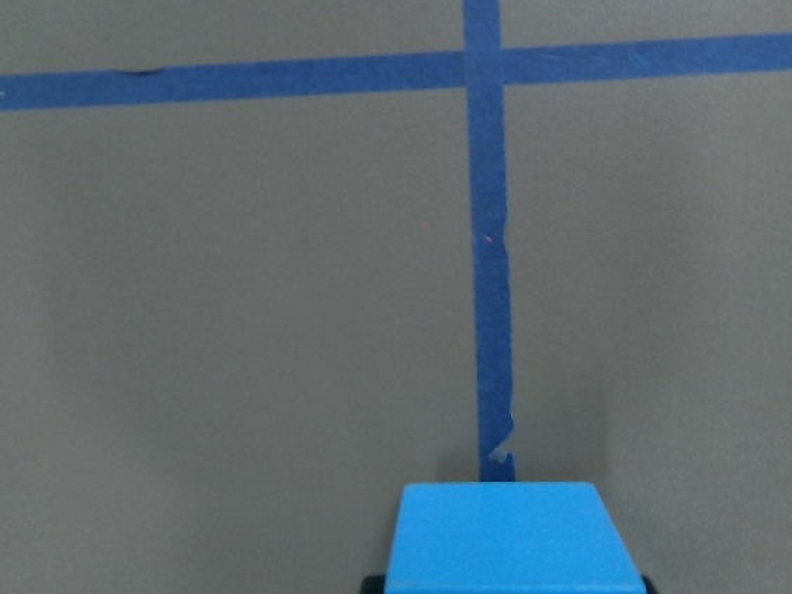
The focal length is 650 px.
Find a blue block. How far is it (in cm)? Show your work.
Pixel: (497, 537)
Edge pixels: (395, 538), (619, 538)
Apparent span = 619 − 395 = 224 px
Real span ≈ 4.7 cm
Depth = focal length × real span ÷ apparent span = 650 × 4.7 ÷ 224 = 13.6 cm
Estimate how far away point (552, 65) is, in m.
0.177
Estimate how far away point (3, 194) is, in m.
0.185
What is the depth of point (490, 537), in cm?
13.7
